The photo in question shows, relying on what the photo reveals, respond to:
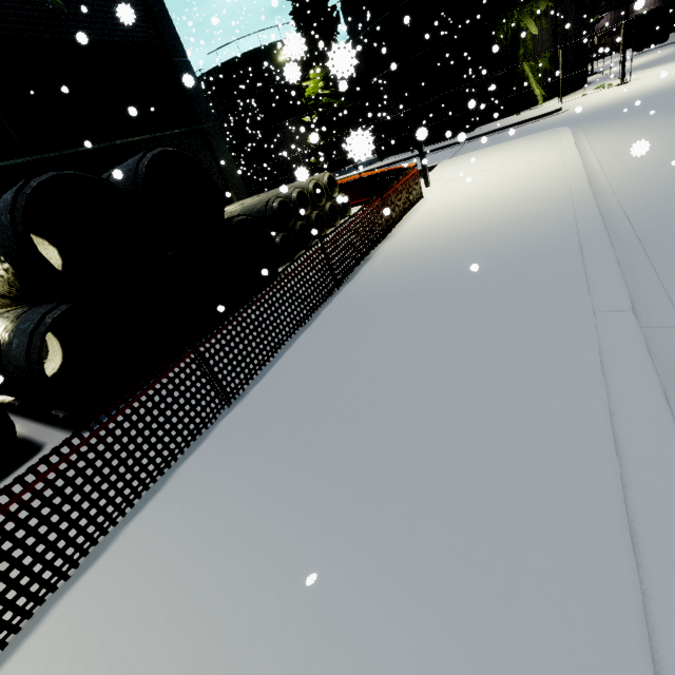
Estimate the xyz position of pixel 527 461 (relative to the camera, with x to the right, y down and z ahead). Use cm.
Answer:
(145, 94, 257)

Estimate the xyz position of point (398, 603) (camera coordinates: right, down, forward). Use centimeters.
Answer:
(37, 164, 208)

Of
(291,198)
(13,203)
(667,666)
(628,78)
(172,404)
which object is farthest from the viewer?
(628,78)

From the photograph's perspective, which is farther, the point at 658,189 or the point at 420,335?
the point at 658,189

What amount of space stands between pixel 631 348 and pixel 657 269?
7.47 ft

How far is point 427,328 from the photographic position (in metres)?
4.57

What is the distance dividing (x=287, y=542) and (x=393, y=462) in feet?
3.52

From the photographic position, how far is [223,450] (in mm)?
3840

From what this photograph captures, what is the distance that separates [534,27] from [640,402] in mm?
29997

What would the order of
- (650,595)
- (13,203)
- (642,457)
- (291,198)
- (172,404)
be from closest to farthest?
(650,595) < (642,457) < (172,404) < (13,203) < (291,198)

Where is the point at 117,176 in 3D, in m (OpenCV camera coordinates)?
(-3.75, -2.75, 5.76)

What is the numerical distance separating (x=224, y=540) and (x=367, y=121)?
36.4m

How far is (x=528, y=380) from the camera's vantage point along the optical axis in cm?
323

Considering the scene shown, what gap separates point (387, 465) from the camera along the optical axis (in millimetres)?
2961

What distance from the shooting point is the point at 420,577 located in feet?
7.09

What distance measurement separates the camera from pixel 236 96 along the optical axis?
108ft

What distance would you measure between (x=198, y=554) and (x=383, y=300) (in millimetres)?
4293

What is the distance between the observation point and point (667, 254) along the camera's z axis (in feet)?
15.4

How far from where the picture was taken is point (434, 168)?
1712cm

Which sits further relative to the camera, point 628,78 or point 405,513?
point 628,78

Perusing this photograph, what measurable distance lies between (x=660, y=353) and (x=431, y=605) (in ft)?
10.3

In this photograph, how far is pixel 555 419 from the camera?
2.79 meters

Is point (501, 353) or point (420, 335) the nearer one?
point (501, 353)
